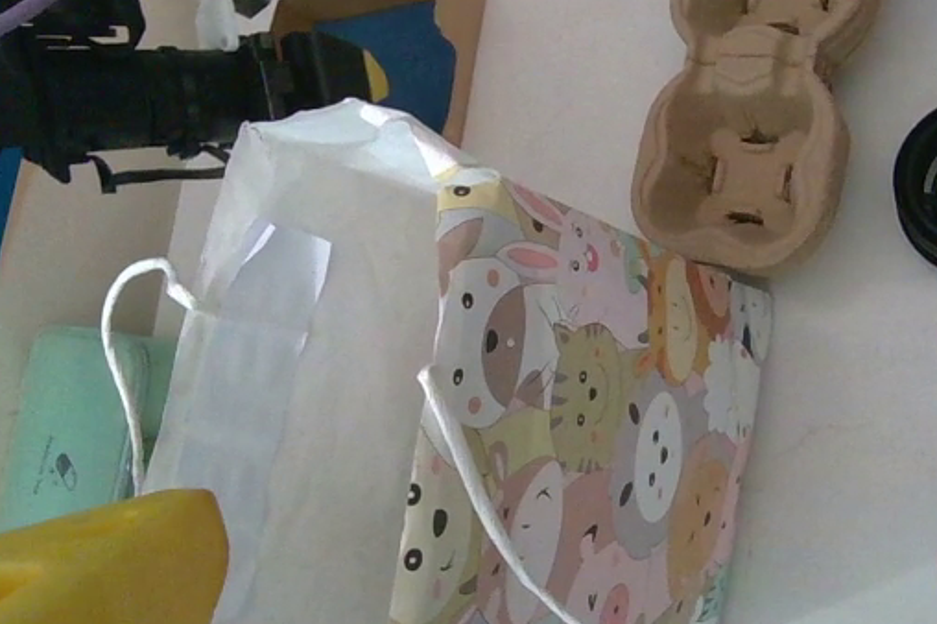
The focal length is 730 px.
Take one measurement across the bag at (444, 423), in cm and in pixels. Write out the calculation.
True span ≈ 25.7 cm
Edge pixels: (169, 393), (745, 457)
Span in the image = √((745 - 169)² + (457 - 393)²) = 580 px
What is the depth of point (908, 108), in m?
0.400
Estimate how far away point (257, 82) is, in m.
0.427
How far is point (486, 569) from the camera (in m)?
0.208
